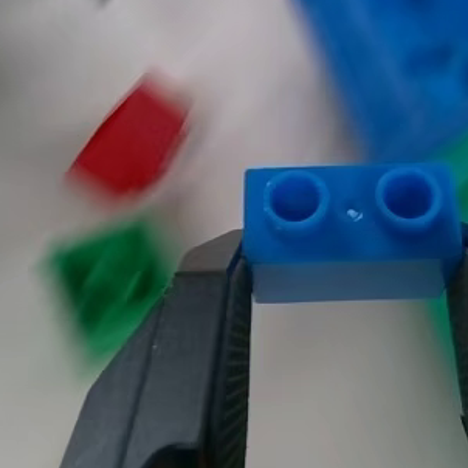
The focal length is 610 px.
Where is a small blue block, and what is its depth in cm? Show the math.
Location: (351, 233)
Opposite edges: (243, 236), (460, 229)
Apparent size = sqrt((460 - 243)^2 + (236 - 229)^2) = 217 px
Actual size: about 3.2 cm
Depth = focal length * actual size / apparent size = 610 * 3.2 / 217 = 9.0 cm
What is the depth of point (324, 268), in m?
0.09
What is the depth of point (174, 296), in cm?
7.5
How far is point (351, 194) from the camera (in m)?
0.09
